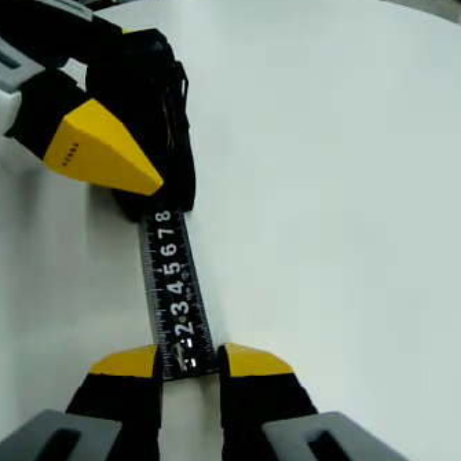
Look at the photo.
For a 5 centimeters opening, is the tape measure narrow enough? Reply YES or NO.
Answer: YES
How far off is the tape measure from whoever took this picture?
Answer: 12 centimeters
